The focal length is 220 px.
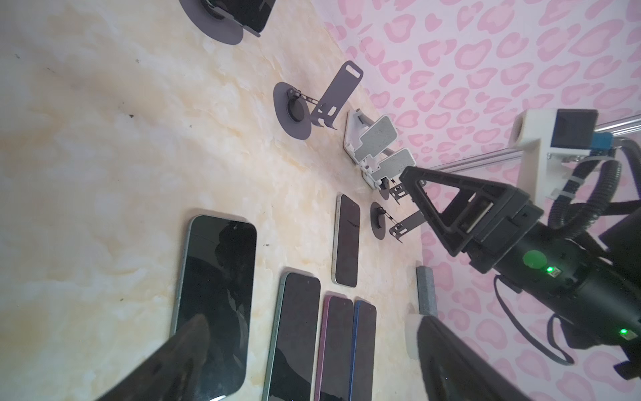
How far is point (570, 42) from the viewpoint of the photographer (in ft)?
1.604

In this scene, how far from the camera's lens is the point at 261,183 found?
0.907 ft

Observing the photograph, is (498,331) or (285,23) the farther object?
(498,331)

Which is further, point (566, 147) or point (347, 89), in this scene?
point (347, 89)

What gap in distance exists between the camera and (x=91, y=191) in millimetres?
156

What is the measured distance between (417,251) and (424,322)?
729 mm

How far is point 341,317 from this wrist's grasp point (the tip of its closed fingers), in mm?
275

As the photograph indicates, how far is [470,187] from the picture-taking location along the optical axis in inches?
7.29

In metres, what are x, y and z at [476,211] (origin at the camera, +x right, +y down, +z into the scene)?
(0.134, 0.009, 0.183)

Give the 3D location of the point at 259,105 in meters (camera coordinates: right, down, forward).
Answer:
(-0.071, -0.117, 0.296)

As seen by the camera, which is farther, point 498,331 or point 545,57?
point 498,331

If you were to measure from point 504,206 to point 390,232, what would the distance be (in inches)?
12.49

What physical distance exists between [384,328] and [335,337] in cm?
19.4

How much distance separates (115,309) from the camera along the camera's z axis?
0.510 ft

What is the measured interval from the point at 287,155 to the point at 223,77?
11.8cm

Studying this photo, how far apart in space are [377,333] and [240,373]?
31.5 cm

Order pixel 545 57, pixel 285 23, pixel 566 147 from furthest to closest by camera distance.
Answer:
pixel 545 57
pixel 285 23
pixel 566 147

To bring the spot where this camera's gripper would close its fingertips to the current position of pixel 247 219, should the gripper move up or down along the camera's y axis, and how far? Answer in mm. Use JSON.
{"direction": "up", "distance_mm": 29}

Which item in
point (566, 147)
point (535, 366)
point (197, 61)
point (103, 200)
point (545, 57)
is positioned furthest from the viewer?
point (535, 366)

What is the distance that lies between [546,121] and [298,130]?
27.8 centimetres

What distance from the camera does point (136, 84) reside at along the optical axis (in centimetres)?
18.9

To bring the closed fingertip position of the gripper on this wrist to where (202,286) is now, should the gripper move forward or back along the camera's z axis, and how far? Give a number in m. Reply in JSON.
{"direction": "forward", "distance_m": 0.102}

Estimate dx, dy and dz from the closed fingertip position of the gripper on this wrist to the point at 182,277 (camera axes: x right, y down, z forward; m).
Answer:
(-0.108, 0.010, 0.091)

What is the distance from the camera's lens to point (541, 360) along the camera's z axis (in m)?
0.570

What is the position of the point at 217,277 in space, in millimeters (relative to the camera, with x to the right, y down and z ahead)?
(-89, 67, 208)

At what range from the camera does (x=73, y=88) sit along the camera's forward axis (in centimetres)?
15.8

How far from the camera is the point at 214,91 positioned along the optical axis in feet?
0.808
